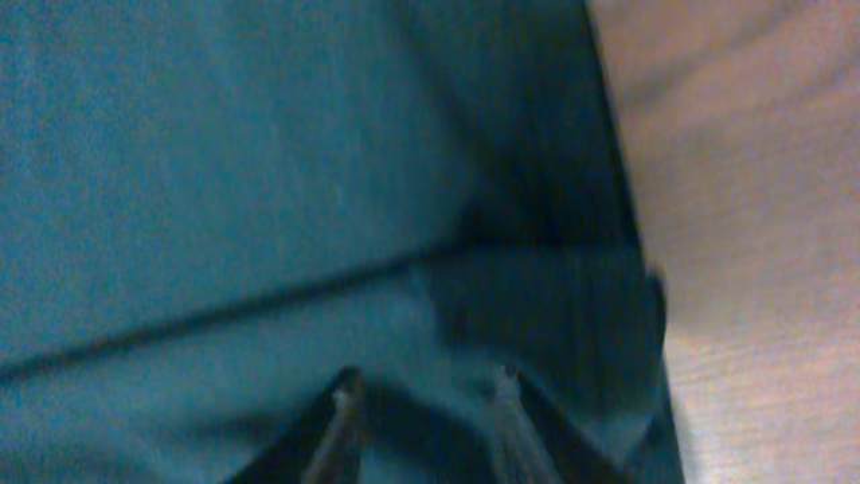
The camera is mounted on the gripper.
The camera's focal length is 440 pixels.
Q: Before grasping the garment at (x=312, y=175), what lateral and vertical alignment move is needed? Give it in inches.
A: left by 1.6 inches, up by 1.1 inches
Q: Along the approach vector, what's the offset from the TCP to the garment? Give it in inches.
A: 3.1 inches
